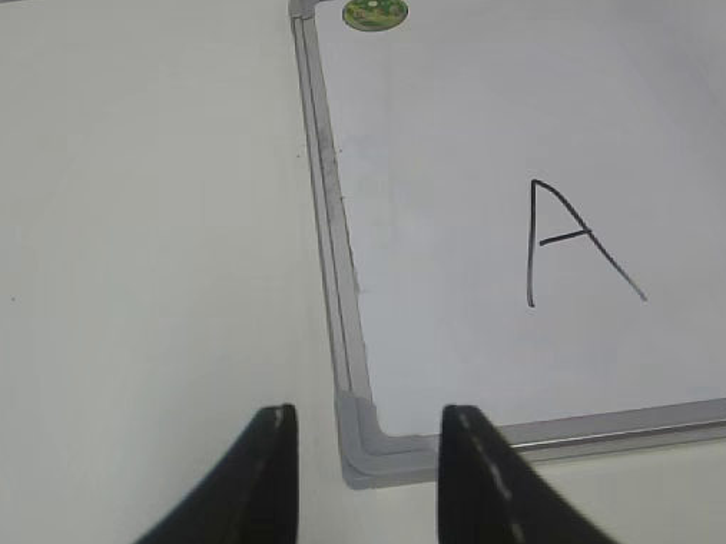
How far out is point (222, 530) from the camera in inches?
3.13

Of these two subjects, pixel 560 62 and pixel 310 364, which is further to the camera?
pixel 560 62

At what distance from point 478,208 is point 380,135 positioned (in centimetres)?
9.7

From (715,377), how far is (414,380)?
153mm

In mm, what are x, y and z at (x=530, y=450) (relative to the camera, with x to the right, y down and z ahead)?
(82, 88, 351)

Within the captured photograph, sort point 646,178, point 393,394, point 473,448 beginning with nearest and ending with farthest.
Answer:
1. point 473,448
2. point 393,394
3. point 646,178

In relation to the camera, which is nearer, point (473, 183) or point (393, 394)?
point (393, 394)

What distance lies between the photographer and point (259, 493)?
0.087 metres

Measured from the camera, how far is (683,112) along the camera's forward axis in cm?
49.3

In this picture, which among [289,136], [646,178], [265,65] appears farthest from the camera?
[265,65]

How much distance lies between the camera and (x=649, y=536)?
1.069 ft

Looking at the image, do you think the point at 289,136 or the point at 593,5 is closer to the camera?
the point at 289,136

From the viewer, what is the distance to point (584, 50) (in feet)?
1.780

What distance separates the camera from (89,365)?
398 mm

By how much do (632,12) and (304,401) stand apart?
1.362 ft

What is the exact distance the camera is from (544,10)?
0.579 metres

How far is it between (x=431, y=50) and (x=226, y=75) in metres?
0.163

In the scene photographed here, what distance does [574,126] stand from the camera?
49.1cm

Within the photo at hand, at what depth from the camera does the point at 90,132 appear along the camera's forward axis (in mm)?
526

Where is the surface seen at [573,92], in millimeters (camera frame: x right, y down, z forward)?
(151, -129, 514)

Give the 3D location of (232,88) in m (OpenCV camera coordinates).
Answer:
(-0.102, -0.144, 0.550)

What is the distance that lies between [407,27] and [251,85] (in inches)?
5.36

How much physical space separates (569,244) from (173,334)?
0.240 m
